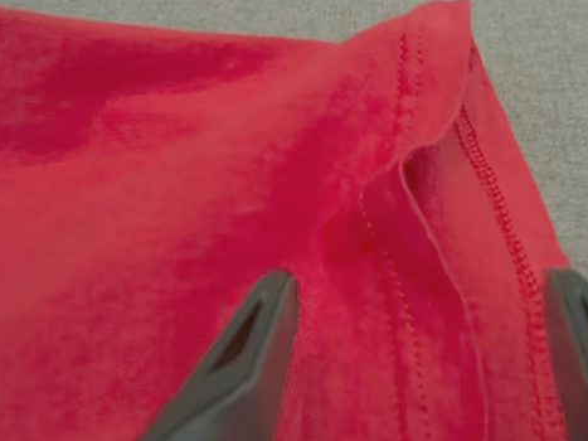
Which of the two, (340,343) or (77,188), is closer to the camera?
(340,343)

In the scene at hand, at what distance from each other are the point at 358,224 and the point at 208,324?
37mm

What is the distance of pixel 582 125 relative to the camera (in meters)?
0.177

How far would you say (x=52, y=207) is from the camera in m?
0.161

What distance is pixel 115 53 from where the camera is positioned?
0.189m

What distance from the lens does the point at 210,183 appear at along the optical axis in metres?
0.146

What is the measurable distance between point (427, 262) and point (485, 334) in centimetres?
1.9

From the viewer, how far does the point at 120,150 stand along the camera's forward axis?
0.173 metres

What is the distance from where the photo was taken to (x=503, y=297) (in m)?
0.123

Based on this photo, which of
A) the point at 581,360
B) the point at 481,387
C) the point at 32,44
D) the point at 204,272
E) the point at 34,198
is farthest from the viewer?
the point at 32,44

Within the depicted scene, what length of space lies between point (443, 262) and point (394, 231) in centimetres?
1.3

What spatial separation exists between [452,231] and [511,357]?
0.102ft

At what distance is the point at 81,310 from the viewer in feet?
0.435

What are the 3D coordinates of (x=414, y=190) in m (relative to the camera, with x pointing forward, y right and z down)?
(0.138, 0.027, -0.007)

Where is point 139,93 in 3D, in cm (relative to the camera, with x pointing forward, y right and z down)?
(18.7, -4.3, -3.6)

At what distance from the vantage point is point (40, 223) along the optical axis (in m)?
0.157

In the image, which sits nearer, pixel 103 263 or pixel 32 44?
pixel 103 263

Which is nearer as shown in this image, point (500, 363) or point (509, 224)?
point (500, 363)

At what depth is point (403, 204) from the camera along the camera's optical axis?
13.0 cm

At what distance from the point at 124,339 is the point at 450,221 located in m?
0.072

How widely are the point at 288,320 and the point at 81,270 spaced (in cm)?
5.6

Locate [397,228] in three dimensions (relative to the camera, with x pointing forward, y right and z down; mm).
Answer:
(130, 22, 2)

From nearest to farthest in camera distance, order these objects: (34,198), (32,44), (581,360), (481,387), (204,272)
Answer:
(581,360)
(481,387)
(204,272)
(34,198)
(32,44)
